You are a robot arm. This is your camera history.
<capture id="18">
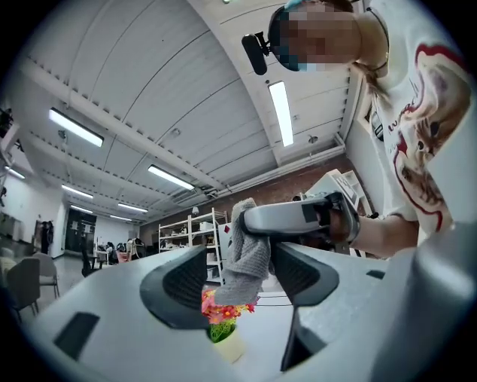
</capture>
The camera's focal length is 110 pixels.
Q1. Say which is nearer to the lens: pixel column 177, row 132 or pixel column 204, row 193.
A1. pixel column 177, row 132

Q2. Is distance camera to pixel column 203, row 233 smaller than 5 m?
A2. yes

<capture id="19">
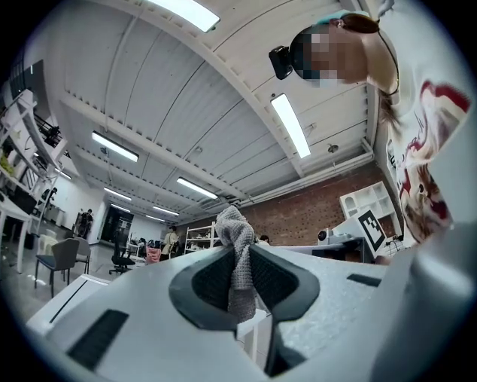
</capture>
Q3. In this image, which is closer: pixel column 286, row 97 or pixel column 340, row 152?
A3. pixel column 286, row 97

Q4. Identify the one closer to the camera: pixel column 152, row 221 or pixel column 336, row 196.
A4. pixel column 336, row 196

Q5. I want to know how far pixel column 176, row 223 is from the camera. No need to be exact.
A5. about 5.8 m

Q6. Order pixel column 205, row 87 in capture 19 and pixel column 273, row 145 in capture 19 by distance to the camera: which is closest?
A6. pixel column 205, row 87 in capture 19

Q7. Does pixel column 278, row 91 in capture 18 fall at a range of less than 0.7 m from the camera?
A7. no

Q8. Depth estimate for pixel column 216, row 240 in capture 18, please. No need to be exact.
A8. about 2.8 m

